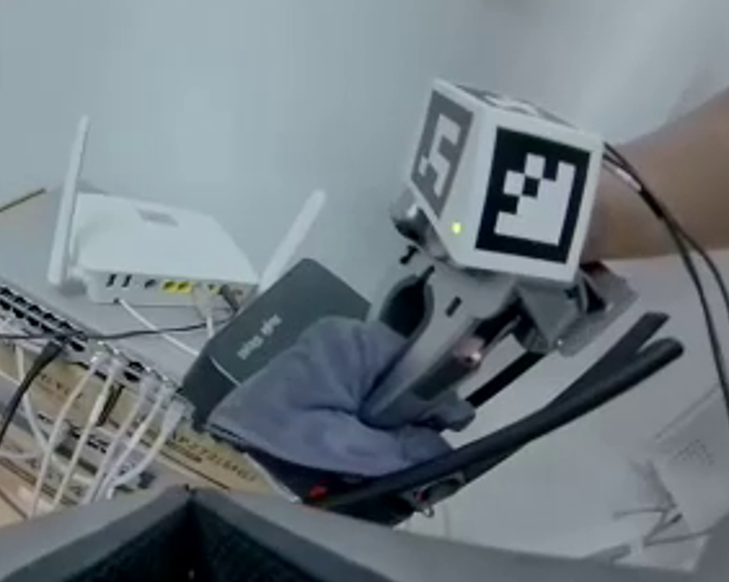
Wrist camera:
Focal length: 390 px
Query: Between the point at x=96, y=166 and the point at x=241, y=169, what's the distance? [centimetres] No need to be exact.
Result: roughly 20cm
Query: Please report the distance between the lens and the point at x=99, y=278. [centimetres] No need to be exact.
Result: roughly 24cm
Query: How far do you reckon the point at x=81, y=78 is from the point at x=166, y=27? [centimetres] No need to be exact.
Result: roughly 13cm
